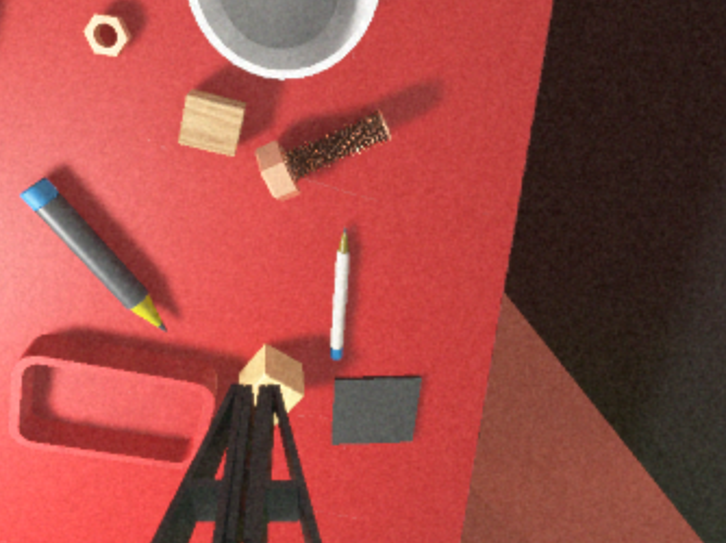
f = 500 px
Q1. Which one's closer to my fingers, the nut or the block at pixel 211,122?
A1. block

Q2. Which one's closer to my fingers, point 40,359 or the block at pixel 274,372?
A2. block at pixel 274,372

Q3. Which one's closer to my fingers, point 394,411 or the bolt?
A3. bolt

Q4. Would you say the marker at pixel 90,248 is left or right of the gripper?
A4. left

